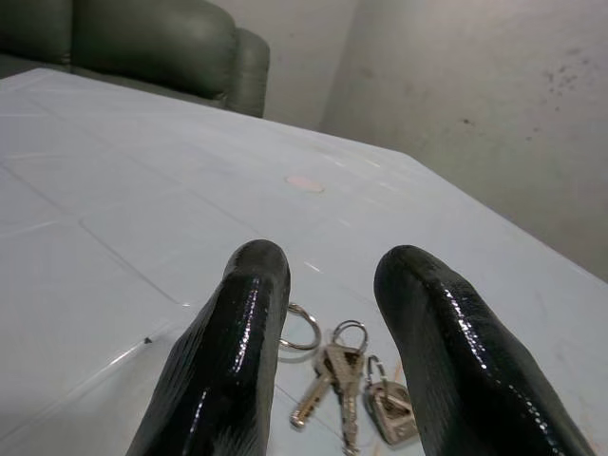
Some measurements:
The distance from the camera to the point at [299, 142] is 70.0 cm.
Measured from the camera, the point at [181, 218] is 29.8 cm away.
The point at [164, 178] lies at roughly 36.2 cm from the camera.
